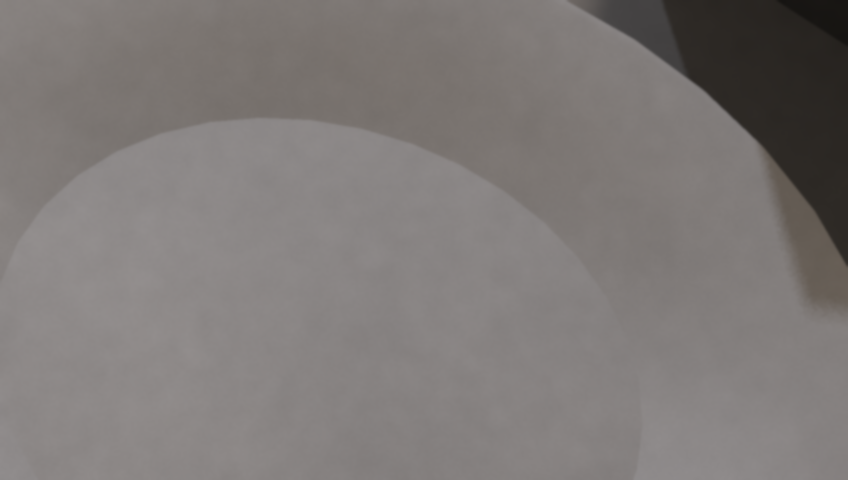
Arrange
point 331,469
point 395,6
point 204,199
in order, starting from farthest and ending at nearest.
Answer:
point 395,6
point 204,199
point 331,469

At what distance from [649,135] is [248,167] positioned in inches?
3.95

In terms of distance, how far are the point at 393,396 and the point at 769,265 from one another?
0.100m

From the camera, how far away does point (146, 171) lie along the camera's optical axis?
0.506 meters

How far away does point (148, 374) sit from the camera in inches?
18.41

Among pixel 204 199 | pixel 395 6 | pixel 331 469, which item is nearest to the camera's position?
pixel 331 469

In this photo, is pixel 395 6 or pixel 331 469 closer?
pixel 331 469

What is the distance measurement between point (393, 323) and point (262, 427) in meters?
0.045

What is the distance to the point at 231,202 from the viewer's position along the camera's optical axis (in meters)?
0.506

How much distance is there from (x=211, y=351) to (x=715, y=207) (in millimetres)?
131

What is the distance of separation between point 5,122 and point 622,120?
0.151 meters

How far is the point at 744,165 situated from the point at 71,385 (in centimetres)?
17.6

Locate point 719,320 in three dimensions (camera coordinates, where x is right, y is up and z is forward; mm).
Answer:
(69, -19, 509)

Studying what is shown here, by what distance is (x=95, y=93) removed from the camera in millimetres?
513

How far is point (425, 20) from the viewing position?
1.798ft

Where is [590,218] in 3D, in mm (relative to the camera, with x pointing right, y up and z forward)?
(40, 5, 527)

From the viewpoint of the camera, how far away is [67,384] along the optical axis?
461 mm

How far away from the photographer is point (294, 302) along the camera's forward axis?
49.1cm

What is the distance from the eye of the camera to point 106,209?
496 mm

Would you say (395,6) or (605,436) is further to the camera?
(395,6)

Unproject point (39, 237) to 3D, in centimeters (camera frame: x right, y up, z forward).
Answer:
(-8.6, 0.1, 48.6)

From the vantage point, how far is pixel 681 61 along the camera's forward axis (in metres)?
0.585
